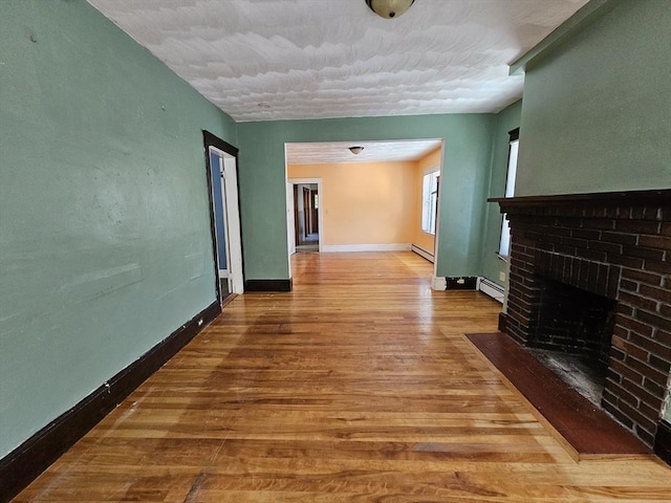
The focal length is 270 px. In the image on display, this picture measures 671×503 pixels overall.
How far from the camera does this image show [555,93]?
195 cm

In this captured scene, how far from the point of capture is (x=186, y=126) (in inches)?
99.4

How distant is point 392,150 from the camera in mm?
5551

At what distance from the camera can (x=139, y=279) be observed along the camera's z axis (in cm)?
193

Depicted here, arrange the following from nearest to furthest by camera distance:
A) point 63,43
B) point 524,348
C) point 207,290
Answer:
point 63,43
point 524,348
point 207,290

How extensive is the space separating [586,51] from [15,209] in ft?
10.7

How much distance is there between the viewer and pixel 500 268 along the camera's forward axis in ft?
11.4

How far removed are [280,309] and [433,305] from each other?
193 cm

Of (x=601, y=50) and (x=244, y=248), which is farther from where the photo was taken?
(x=244, y=248)

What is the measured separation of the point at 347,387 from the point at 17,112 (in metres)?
2.28

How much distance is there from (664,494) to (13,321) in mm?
2906

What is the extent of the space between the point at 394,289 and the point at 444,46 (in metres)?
2.93

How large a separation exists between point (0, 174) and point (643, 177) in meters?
3.05

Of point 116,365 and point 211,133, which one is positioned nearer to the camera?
point 116,365

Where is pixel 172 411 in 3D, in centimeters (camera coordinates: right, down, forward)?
(-101, 99, 165)

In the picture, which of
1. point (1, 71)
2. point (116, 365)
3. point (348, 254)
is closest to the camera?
point (1, 71)

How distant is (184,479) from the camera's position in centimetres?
122

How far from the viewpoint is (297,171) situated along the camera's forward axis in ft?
23.9

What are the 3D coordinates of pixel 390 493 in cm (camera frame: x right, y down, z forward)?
(24, 104, 115)

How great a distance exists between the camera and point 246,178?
3.85 meters

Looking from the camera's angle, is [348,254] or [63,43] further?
[348,254]

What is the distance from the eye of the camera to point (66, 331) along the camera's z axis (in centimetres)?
140

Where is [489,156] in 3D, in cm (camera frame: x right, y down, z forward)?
(214, -132, 370)
